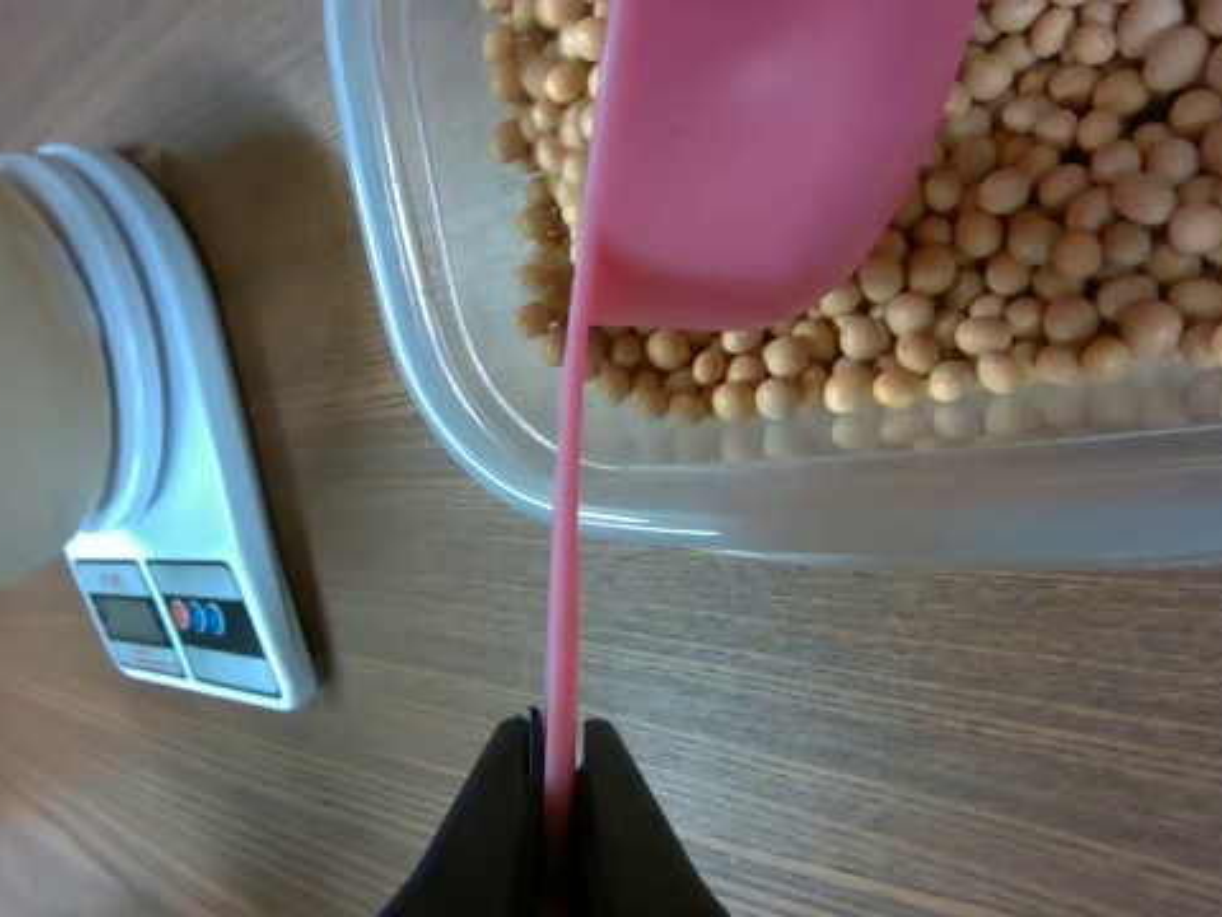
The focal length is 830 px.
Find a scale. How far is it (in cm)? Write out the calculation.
Position in the image: (174, 559)
Opposite edges: (64, 147), (212, 695)
Apparent span = √((212 − 64)² + (695 − 147)²) = 568 px
Physical span ≈ 21.2 cm
Depth = focal length × physical span / apparent span = 830 × 21.2 / 568 = 31.0 cm
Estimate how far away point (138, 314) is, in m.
0.267
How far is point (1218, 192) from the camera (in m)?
0.100
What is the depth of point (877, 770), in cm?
17.7
